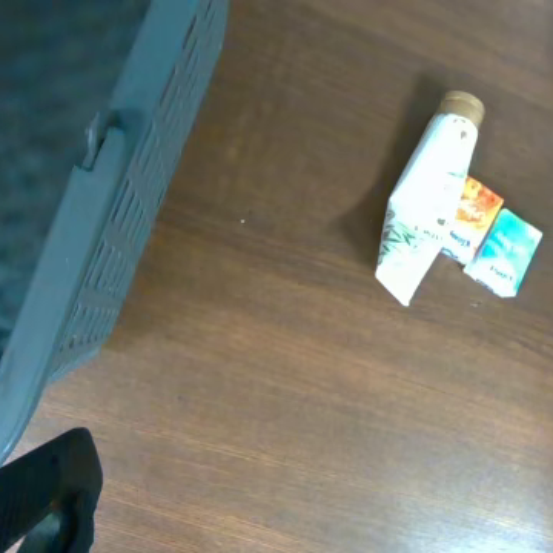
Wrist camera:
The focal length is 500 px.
Give your best guess for how wide the teal packet is. In centimeters, please. roughly 4.8 centimeters
